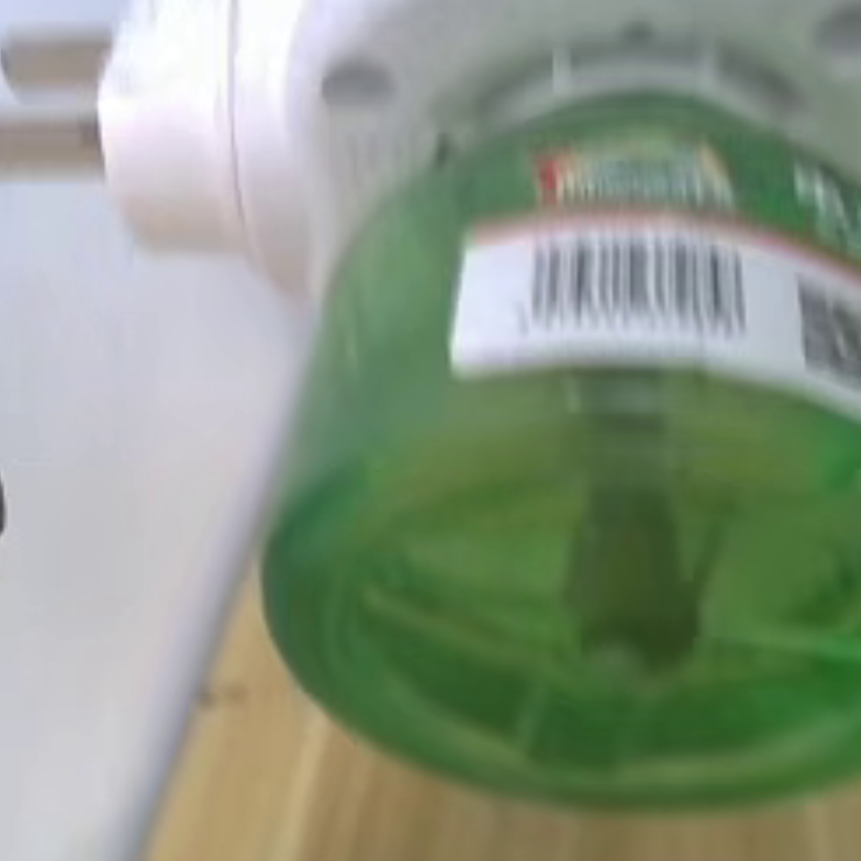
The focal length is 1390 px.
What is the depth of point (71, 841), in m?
0.385
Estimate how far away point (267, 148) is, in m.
0.110
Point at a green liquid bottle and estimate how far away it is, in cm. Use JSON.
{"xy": [712, 607], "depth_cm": 8.3}
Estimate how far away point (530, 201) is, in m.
0.084
